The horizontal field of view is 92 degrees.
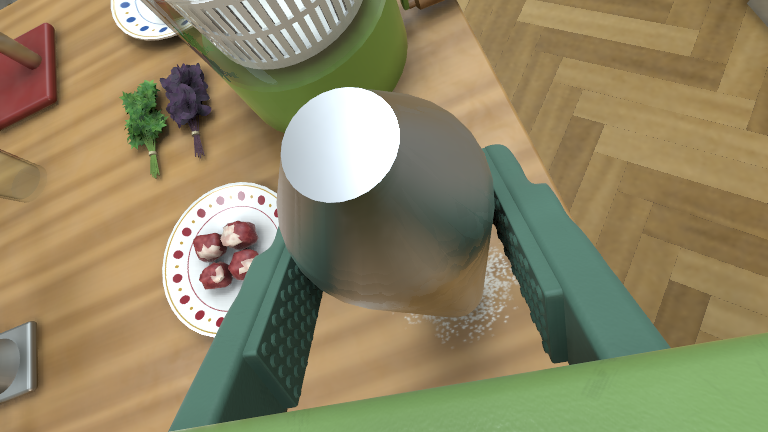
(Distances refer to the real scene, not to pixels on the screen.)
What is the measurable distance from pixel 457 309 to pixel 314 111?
0.507ft

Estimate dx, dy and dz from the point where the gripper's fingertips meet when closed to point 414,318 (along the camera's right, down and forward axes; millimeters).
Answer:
(26, 117, 241)

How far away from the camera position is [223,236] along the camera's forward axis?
0.432m

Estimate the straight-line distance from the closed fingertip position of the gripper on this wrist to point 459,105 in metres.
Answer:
0.325

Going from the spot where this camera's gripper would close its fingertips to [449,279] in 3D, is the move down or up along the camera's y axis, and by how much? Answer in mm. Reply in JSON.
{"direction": "down", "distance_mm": 26}

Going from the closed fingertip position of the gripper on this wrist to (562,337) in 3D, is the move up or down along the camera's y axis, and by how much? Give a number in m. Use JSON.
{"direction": "down", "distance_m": 0.036}

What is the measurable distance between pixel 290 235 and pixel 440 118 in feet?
0.145

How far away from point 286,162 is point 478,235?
0.047 meters

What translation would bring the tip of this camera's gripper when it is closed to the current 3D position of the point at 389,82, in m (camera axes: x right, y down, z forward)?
(0.001, -0.149, 0.301)

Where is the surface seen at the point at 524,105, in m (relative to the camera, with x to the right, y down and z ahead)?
(0.524, -0.412, 1.387)

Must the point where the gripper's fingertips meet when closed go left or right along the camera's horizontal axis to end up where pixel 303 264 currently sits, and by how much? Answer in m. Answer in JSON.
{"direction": "left", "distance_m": 0.026}

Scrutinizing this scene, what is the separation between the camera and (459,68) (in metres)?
0.449

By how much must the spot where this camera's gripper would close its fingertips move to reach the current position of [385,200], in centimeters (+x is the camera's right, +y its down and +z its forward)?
(-0.6, 0.8, -7.7)

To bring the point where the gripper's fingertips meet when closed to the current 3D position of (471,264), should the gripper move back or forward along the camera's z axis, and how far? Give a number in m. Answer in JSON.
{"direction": "back", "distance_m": 0.052}

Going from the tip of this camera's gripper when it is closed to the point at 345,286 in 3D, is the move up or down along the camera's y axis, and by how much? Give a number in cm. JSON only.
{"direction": "down", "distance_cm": 2.7}

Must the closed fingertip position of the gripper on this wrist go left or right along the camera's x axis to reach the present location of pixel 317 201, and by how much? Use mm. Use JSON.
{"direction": "left", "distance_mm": 18}

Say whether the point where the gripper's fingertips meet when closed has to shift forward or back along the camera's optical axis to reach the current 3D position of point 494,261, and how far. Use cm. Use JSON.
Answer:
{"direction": "forward", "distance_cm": 23.6}

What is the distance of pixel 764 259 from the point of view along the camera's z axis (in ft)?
3.586

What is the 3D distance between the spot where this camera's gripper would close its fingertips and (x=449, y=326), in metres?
0.268

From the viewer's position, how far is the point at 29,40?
636 mm
